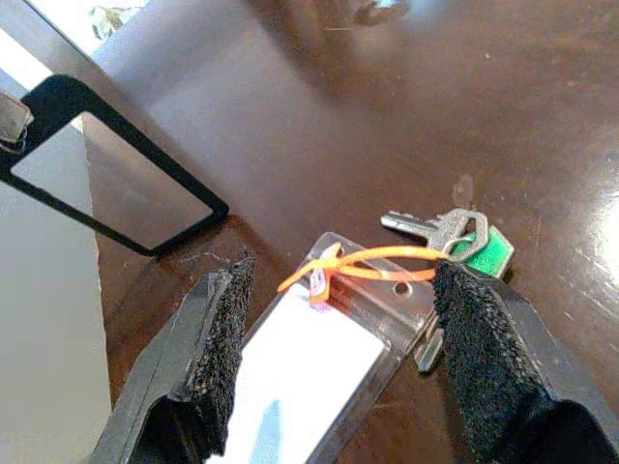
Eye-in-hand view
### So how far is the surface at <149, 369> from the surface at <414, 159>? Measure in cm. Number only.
14.9

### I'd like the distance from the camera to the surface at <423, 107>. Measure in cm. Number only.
20.0

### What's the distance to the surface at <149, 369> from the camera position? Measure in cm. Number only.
7.1

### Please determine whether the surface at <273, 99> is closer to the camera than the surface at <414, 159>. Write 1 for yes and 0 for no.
0

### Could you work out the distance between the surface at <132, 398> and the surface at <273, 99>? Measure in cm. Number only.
25.0

